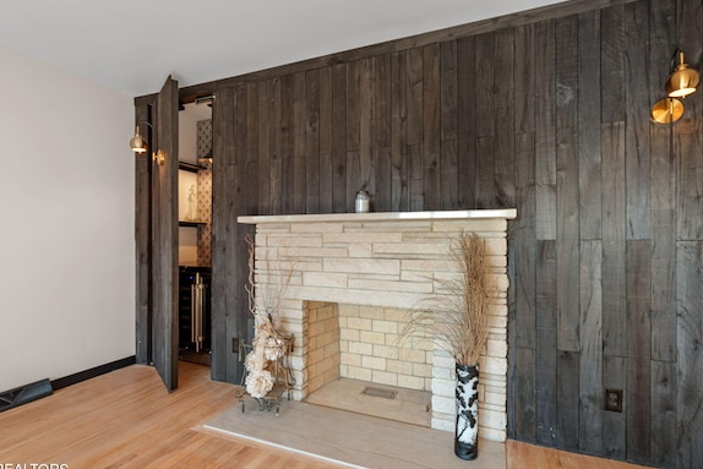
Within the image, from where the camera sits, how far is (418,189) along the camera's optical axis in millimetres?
2496

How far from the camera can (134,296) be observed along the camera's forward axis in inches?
144

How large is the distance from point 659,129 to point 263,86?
2.71 metres

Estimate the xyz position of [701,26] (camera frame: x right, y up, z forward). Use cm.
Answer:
(185, 110, 193)

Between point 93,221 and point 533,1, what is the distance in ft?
12.5

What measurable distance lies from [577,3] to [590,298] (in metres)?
1.72

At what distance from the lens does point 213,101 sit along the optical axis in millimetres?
3245

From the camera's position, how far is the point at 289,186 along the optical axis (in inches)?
115

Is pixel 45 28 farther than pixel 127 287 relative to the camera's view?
No

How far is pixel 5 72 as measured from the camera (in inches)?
105

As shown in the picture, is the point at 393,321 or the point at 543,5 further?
the point at 393,321

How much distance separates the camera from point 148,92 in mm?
3542

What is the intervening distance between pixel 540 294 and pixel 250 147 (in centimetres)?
244

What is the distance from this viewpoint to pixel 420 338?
9.08 ft

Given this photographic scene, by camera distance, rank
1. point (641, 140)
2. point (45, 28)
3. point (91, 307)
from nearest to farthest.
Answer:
point (641, 140) < point (45, 28) < point (91, 307)

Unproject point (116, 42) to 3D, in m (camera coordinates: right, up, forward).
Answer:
(-1.69, 1.39, 2.61)

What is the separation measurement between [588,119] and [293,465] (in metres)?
2.58

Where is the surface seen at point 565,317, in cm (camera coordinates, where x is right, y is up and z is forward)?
(127, -50, 218)

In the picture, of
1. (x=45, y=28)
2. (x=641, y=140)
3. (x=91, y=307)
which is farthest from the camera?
(x=91, y=307)

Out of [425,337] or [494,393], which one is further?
[425,337]

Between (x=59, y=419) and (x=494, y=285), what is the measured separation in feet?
9.91

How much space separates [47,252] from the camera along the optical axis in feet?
9.63

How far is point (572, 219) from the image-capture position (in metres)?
2.15
